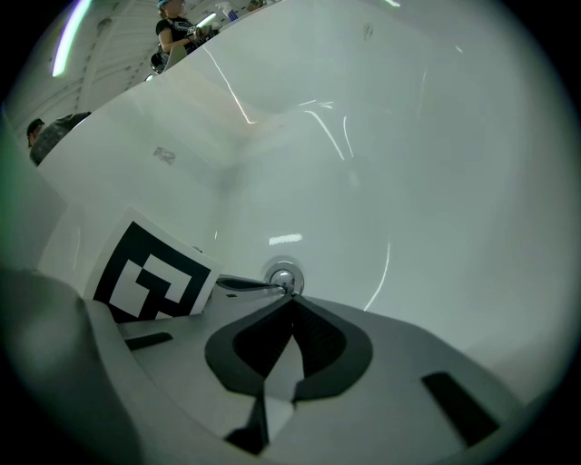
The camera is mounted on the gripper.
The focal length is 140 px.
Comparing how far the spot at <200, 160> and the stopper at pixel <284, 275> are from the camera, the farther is the spot at <200, 160>.
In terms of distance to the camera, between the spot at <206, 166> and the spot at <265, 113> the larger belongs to the spot at <265, 113>.
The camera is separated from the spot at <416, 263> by 0.131 m.
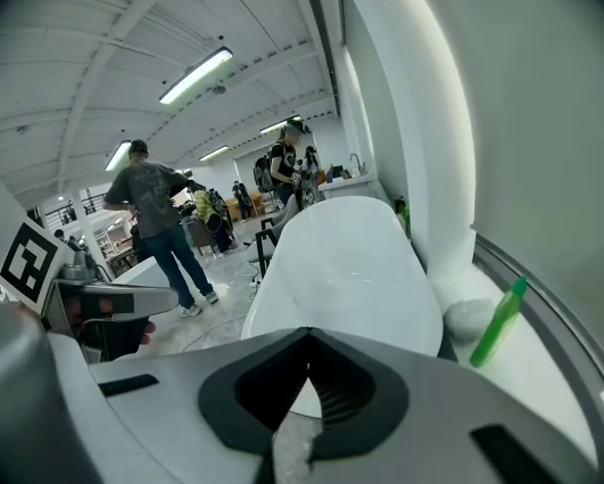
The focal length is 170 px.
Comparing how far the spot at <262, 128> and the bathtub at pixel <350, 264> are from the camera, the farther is the spot at <262, 128>.
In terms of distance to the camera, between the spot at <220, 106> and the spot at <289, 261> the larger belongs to the spot at <220, 106>.
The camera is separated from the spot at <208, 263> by 2.752 m.
